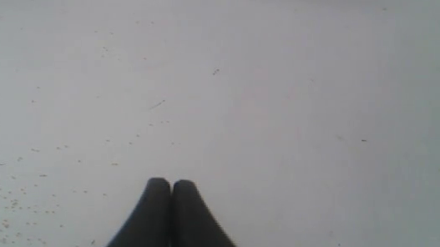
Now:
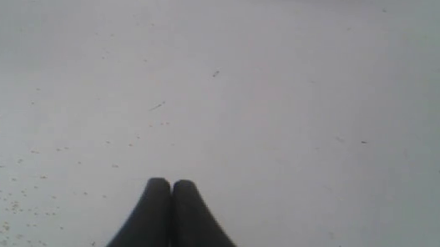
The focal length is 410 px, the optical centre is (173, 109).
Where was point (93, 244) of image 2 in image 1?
[93, 242]
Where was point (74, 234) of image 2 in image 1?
[74, 233]
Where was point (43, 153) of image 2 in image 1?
[43, 152]
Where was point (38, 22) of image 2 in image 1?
[38, 20]
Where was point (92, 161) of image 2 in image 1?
[91, 159]
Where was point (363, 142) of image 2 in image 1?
[363, 141]
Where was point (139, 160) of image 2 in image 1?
[139, 159]
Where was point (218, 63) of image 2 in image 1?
[218, 61]
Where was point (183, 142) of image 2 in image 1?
[183, 140]
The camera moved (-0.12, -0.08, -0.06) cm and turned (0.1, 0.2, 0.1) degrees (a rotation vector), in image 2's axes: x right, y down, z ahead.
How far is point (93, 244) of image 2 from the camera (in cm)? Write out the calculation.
Match in image 1: (93, 242)
Lens distortion: small
Corrected for the turn = (93, 242) rotated by (-0.1, -0.2, -0.1) degrees = (92, 243)
Shift in x = 92 - 93 = -1 px, too small to triangulate
Depth by eye: about 32.8 cm
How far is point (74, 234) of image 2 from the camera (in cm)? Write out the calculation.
Match in image 1: (74, 233)
Lens distortion: small
Corrected for the turn = (74, 233) rotated by (-0.1, -0.2, -0.1) degrees = (73, 234)
Shift in x = 73 - 74 = -1 px, too small to triangulate
Depth by eye: about 33.0 cm
